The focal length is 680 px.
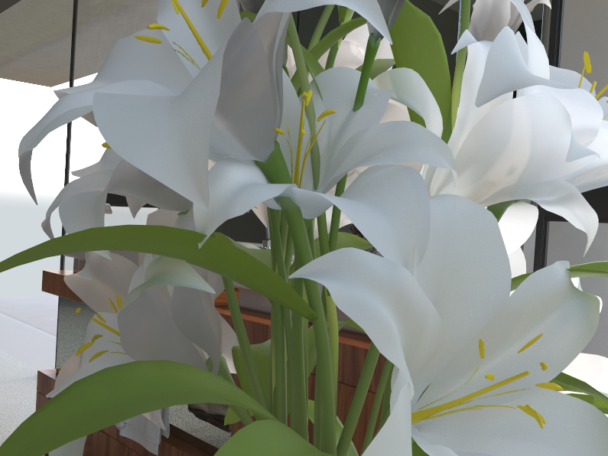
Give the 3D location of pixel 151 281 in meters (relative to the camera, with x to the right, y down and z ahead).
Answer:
(-0.08, 0.03, 0.35)

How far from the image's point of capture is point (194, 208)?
1.07 feet

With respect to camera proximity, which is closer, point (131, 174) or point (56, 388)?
point (131, 174)

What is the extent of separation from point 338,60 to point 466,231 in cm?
24

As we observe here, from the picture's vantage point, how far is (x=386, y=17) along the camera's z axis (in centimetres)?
39

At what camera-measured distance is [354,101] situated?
0.41m

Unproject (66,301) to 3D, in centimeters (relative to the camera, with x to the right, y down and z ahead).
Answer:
(-92, 29, 262)

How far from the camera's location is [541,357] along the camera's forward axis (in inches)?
13.7

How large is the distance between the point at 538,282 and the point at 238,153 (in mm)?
170

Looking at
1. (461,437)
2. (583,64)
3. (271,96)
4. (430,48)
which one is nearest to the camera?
(271,96)

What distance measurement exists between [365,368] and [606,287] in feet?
18.5

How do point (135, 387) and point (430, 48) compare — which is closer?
point (135, 387)

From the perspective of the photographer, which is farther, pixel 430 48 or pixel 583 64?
pixel 583 64

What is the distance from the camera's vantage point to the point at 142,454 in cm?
202

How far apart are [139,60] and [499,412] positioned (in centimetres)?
28

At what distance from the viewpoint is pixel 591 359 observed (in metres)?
0.51

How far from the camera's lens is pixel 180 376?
35 centimetres

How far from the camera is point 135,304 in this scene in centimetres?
38

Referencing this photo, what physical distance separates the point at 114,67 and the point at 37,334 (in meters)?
5.21

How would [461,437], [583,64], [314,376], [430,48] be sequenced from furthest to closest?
[583,64]
[314,376]
[430,48]
[461,437]

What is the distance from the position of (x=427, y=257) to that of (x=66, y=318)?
251 cm

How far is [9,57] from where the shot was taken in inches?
242

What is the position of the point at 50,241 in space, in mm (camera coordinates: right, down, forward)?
(-106, 6, 285)
